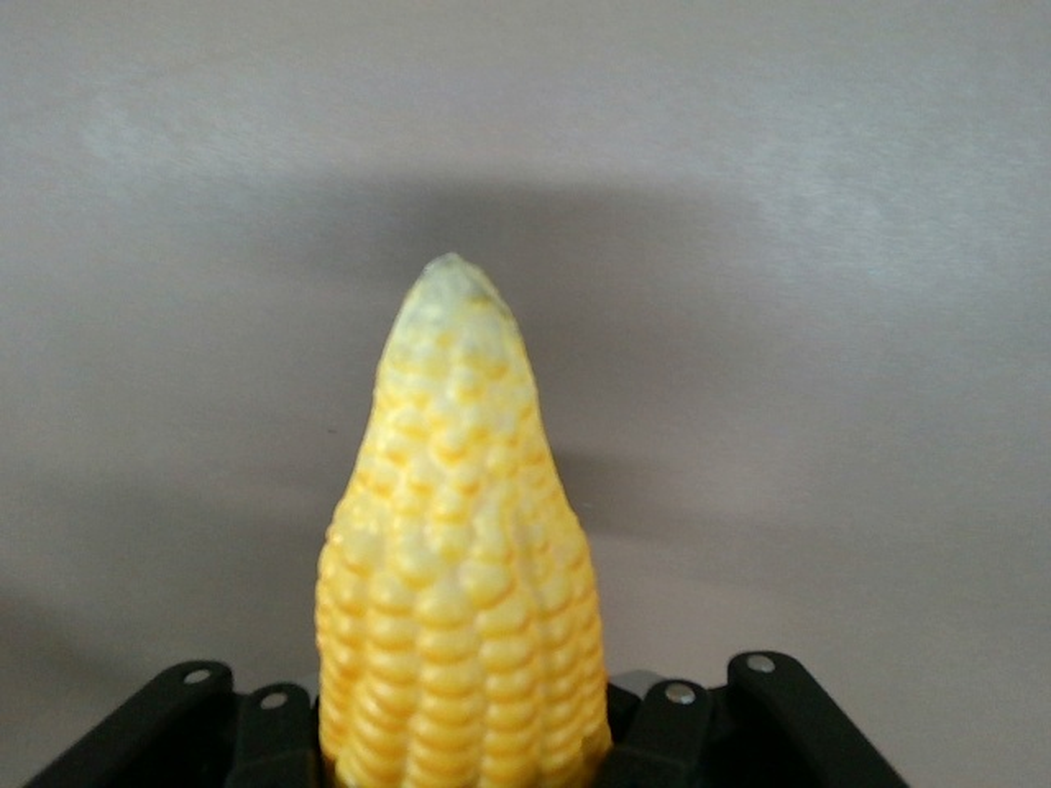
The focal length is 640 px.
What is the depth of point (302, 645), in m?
0.287
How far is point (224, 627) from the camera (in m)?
0.295
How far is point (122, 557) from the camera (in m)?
0.296
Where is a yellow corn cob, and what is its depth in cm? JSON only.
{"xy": [462, 627], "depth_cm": 8.7}
